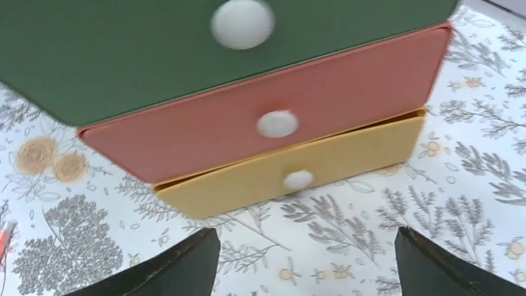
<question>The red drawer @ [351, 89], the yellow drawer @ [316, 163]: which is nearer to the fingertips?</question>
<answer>The red drawer.</answer>
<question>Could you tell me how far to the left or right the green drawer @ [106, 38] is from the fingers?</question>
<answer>66 mm left.</answer>
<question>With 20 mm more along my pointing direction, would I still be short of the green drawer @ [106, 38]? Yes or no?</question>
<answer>Yes.</answer>
